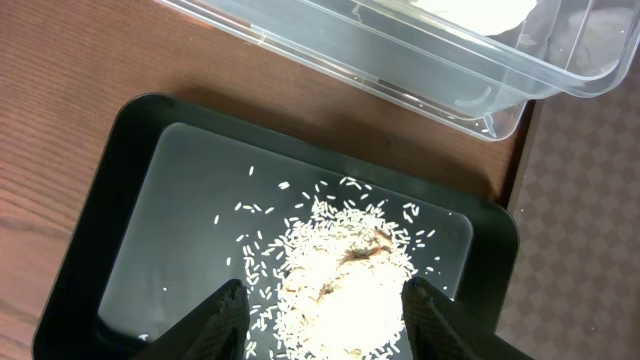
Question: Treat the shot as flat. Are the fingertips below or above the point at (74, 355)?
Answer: In the shot, the fingertips are above the point at (74, 355).

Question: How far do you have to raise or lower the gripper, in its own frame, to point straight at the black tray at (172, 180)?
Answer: Shift 0.033 m down.

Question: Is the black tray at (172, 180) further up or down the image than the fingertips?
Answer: In the image, the black tray at (172, 180) appears further up.

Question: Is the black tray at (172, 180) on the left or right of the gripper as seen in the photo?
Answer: The black tray at (172, 180)? left.

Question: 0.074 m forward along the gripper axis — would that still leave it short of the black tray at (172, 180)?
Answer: Yep.

